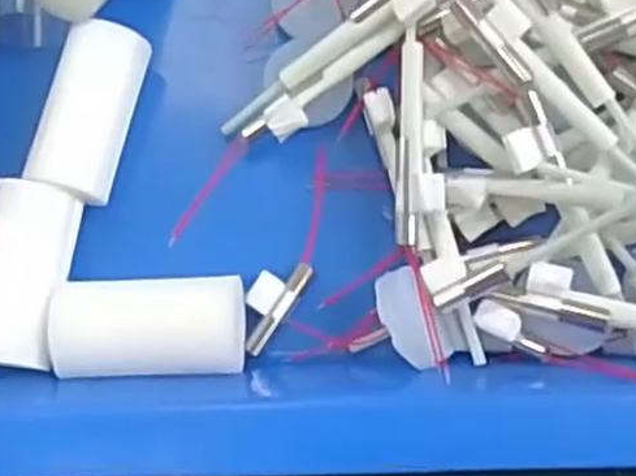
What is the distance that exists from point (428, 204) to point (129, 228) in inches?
2.76

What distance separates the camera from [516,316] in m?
0.194

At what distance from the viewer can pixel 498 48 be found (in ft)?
0.635

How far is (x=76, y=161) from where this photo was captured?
0.670ft

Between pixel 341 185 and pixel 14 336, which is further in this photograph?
pixel 341 185

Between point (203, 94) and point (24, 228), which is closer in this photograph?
point (24, 228)

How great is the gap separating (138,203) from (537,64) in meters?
0.096

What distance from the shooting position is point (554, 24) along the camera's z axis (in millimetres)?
195

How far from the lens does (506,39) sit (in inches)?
7.64

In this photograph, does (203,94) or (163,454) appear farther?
(203,94)

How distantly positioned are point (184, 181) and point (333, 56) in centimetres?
4.6

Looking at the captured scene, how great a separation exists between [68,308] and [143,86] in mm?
59

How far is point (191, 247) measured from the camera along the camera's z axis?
215mm

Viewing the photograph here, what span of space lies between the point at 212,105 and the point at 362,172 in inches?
1.59

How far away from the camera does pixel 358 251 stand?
211 mm

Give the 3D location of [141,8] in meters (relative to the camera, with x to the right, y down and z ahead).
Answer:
(-0.045, -0.058, 0.225)

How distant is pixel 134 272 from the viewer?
212mm

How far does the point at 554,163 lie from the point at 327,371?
0.066 m

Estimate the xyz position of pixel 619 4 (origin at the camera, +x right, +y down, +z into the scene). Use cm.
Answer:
(6.5, -5.0, 19.8)

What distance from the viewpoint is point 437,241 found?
0.201 m

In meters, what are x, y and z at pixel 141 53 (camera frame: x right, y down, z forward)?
(-0.042, -0.044, 0.212)
